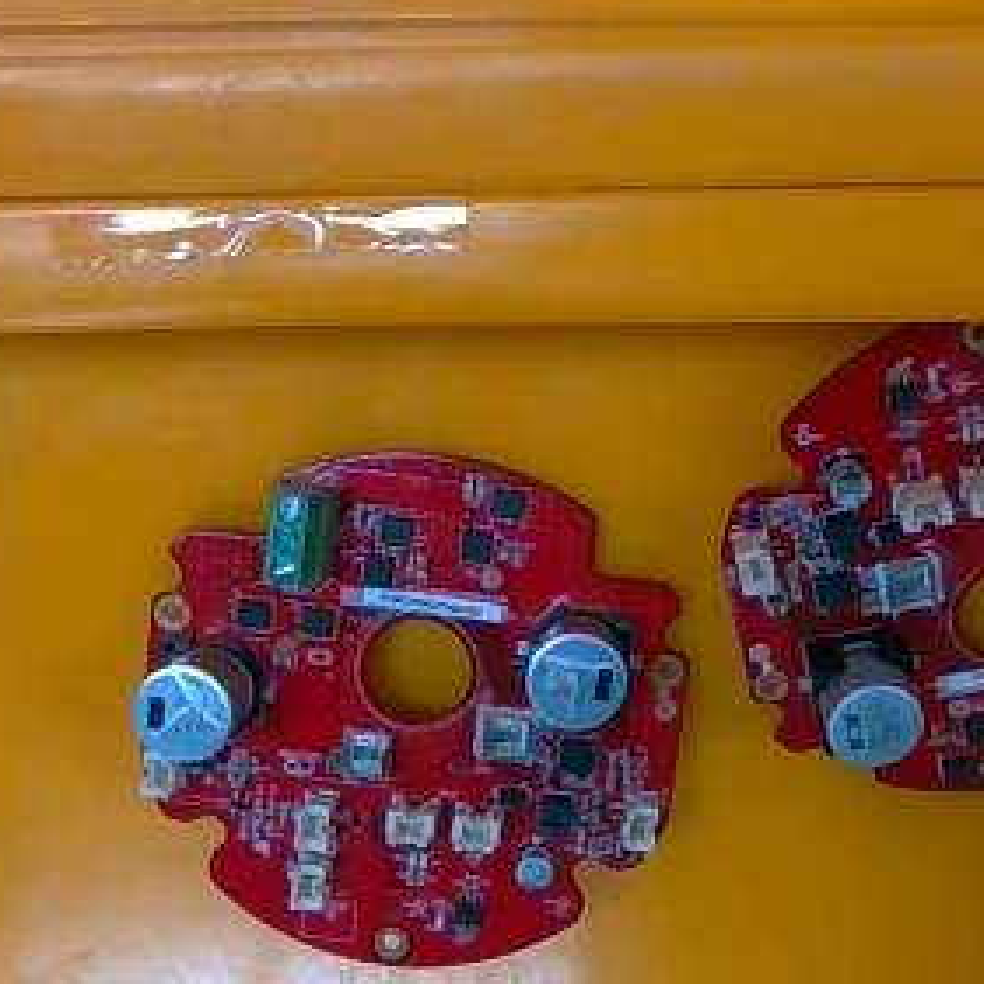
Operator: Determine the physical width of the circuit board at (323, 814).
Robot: 0.087m
